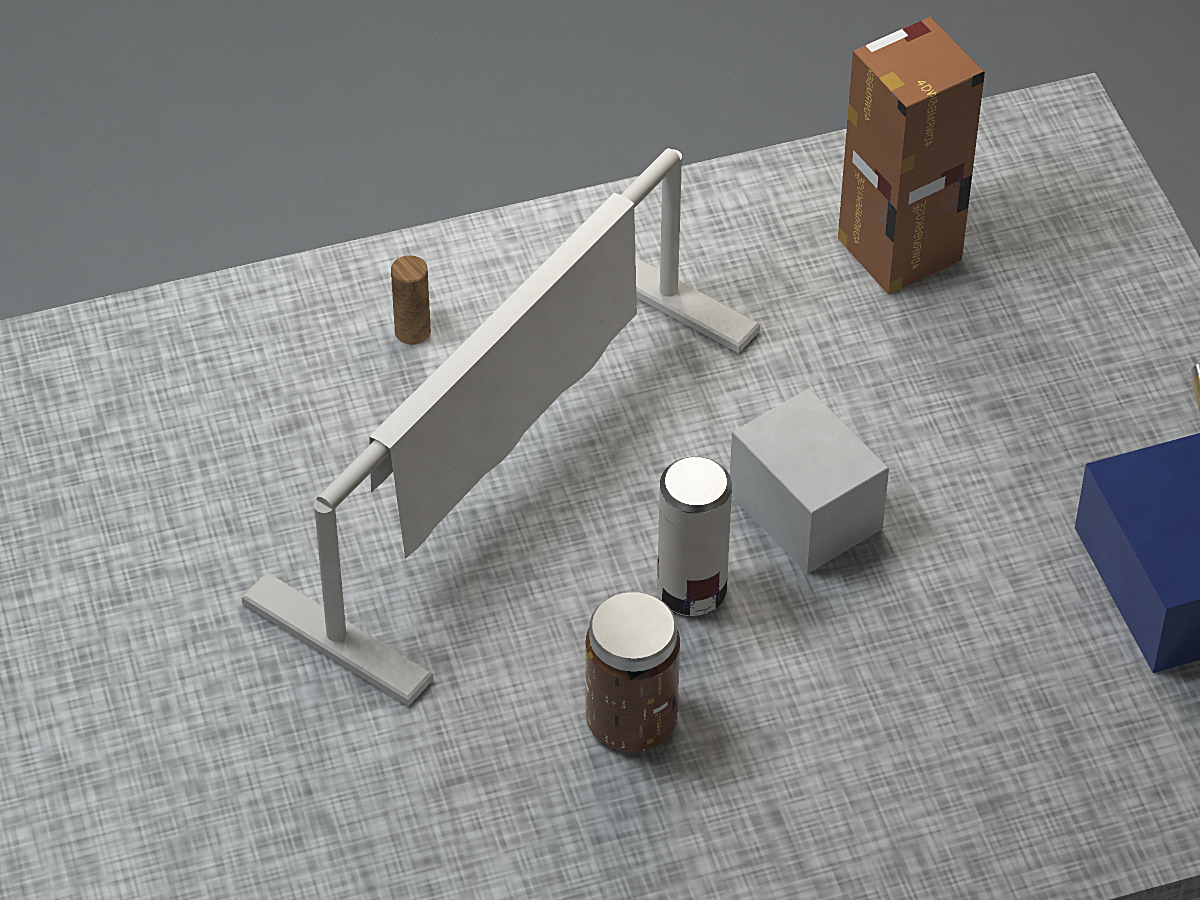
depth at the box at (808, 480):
265 centimetres
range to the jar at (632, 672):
251 centimetres
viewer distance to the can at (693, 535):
258 centimetres
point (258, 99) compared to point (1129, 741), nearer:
point (1129, 741)
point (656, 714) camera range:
255 centimetres
